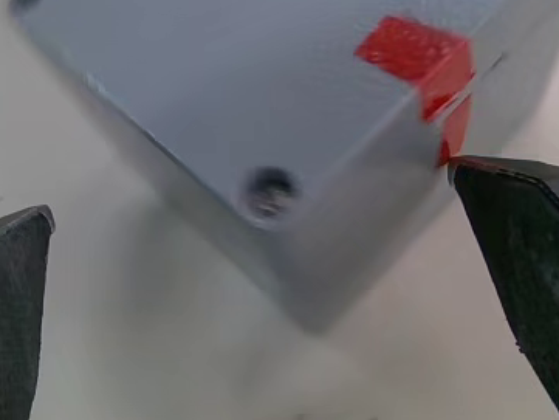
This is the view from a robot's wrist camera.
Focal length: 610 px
The surface at 225,285 has a depth from the camera of one hundred forty millimetres.
The z-distance from the camera to the box at 299,27 is ninety millimetres.
The Euclidean distance from the box at 299,27 to the surface at 206,174 measures twenty-seven millimetres.
The distance from the camera to the surface at 428,51 comes out to eighty-four millimetres.
The range from the camera to the surface at 411,130 is ninety millimetres.
The distance from the camera to the surface at 225,79 comes out to eighty-eight millimetres.
Looking at the surface at 548,144 and the surface at 92,25, the one further back is the surface at 548,144.
The camera sees the surface at 206,174 at a depth of eighty-two millimetres.
